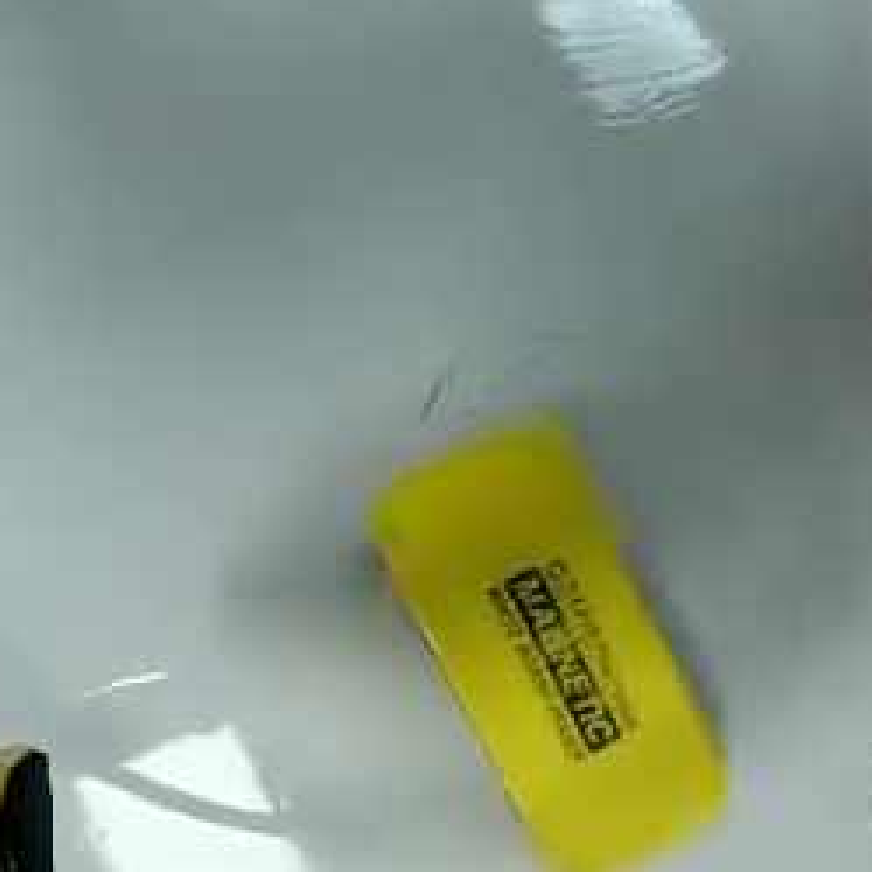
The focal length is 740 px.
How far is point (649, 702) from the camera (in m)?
0.16
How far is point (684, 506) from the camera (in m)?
0.19
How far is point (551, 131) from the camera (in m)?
0.21
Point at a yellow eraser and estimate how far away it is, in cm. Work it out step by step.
Location: (499, 537)
Endpoints: (460, 699), (641, 608)
Apparent size = sqrt((641 - 460)**2 + (699 - 608)**2) = 203 px
Actual size ~ 4.6 cm
Distance from the camera = focal length * actual size / apparent size = 740 * 4.6 / 203 = 16.8 cm
